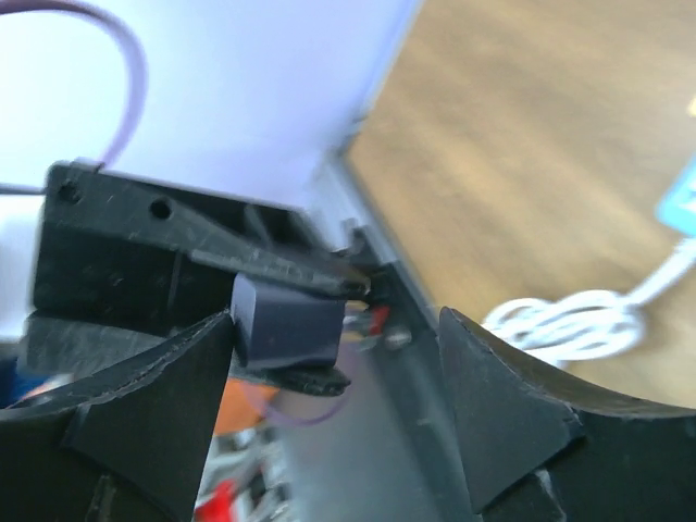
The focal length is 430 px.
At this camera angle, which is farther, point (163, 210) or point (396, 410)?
point (396, 410)

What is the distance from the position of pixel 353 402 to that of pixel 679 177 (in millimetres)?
487

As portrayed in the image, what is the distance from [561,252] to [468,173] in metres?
0.146

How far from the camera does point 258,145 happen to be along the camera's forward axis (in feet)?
2.320

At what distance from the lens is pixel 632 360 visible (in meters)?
0.319

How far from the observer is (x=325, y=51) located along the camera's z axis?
24.89 inches

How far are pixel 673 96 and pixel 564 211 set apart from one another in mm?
110

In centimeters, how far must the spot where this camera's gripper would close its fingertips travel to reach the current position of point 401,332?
40.9

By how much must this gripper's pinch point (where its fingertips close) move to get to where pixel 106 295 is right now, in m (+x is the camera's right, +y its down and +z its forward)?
(-0.098, -0.006, 0.030)

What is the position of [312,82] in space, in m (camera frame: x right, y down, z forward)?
(-0.057, -0.281, 0.660)

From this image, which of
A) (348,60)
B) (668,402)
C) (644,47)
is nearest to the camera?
(668,402)

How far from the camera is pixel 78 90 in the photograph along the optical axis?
55.2 cm

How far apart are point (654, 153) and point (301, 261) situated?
0.304m

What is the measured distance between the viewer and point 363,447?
608 mm

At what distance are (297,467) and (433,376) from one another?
0.423 m

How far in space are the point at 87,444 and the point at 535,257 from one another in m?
0.392

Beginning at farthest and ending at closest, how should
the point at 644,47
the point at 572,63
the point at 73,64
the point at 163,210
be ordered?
the point at 73,64, the point at 572,63, the point at 644,47, the point at 163,210

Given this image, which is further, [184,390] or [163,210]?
[163,210]

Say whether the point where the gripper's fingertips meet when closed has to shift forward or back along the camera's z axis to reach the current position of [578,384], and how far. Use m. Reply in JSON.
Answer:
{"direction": "back", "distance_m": 0.066}

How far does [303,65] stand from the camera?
2.094 ft

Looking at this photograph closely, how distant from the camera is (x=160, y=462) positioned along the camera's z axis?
0.095 meters

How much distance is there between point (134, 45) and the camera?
1.805 ft

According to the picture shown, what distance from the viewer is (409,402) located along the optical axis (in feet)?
1.737

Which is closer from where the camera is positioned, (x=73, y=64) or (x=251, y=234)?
(x=251, y=234)

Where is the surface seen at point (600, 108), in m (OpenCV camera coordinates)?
(0.207, -0.129, 0.350)

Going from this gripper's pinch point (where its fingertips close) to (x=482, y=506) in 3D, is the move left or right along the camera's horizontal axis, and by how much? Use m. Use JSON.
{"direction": "right", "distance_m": 0.037}

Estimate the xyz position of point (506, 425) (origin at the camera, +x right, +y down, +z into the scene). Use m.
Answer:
(0.032, 0.033, 0.086)
